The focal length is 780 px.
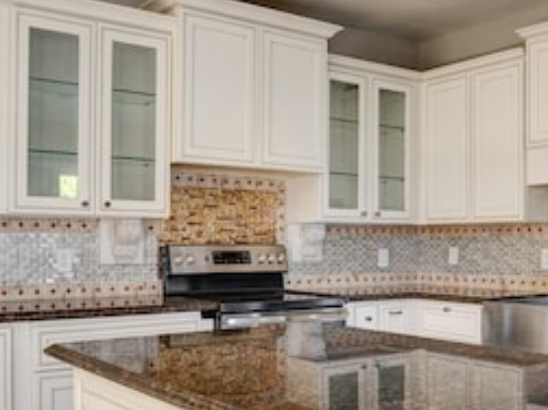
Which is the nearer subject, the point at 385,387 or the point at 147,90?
the point at 385,387

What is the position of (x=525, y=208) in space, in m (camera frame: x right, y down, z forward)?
(1.40, 0.02, 4.26)

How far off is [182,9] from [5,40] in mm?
861

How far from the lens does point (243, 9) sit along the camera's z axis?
409 centimetres

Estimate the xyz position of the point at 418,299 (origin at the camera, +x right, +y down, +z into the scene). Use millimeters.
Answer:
(846, 557, 4479)

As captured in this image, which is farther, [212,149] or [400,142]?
[400,142]

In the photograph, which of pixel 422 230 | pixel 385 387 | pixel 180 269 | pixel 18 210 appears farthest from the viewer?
pixel 422 230

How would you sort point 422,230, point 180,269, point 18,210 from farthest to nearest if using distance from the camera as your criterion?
point 422,230, point 180,269, point 18,210

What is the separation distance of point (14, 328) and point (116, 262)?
91cm

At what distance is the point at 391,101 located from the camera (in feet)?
15.9

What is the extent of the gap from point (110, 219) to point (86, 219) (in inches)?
4.7

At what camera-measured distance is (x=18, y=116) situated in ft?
11.7

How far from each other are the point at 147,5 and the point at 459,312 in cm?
235

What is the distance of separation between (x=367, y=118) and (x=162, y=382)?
10.9 feet

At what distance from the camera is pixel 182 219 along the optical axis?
430 cm

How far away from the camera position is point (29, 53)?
3596 mm

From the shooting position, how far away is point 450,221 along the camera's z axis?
4.73 metres

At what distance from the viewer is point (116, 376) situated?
1759mm

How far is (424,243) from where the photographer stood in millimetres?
5321

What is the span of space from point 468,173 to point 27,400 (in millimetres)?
2763

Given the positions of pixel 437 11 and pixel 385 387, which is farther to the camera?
pixel 437 11

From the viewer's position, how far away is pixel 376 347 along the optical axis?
6.90ft

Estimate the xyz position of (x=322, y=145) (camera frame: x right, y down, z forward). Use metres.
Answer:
(0.28, -0.33, 4.39)
